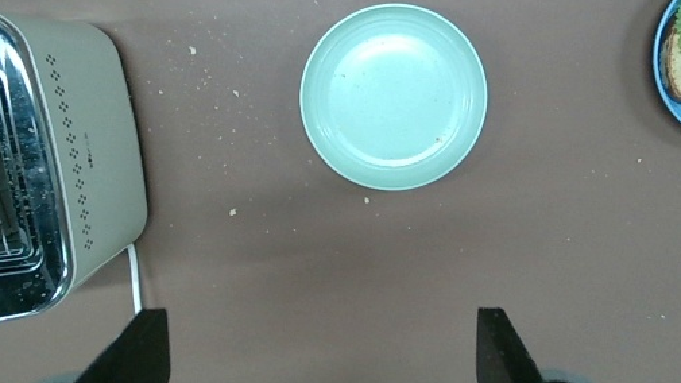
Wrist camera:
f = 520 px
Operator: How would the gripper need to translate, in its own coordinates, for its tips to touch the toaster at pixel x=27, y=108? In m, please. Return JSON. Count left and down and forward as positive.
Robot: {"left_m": 0.241, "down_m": -0.052, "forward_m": 0.236}
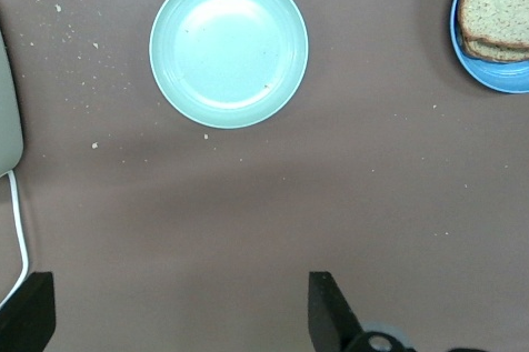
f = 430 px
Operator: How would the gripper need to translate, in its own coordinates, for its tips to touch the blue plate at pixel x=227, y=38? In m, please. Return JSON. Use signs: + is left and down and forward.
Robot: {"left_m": -0.032, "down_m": -0.130, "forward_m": 0.403}
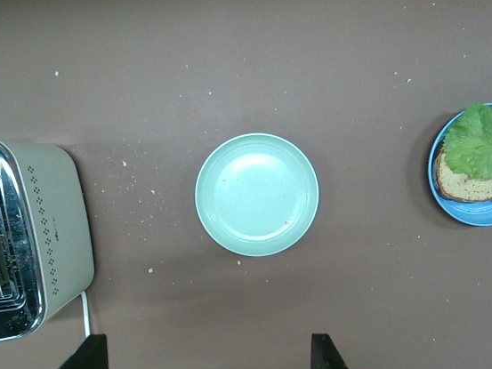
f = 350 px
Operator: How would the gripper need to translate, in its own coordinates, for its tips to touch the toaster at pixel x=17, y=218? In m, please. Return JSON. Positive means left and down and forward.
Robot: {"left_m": 0.239, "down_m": -0.033, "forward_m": 0.236}
